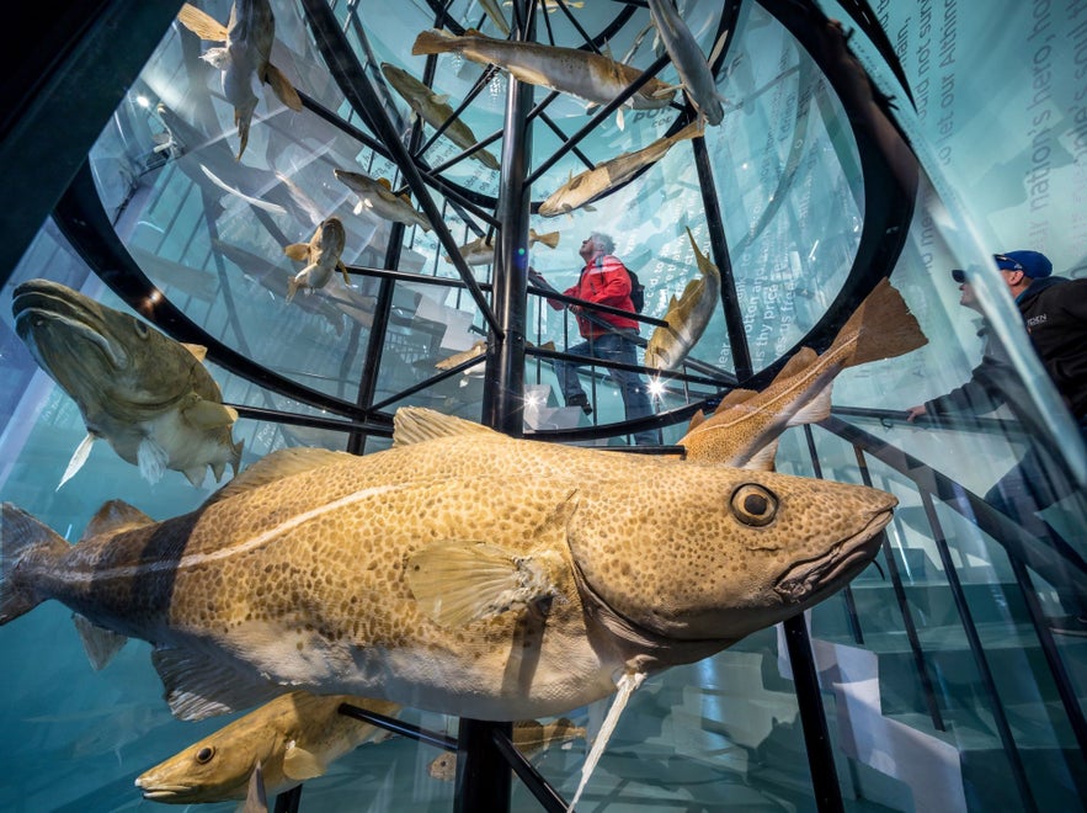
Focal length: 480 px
(1) Estimate the actual length of the fish suspended in display seen at x=549, y=68.
Solution: roughly 0.864 m
(2) How big is the blue baseball cap seen at x=1016, y=264 along its longest side?
Solution: roughly 0.247 m
(3) For this photo, is the hanging fish model seen at x=266, y=745 or the fish suspended in display seen at x=549, y=68 closer to the camera?
Solution: the hanging fish model
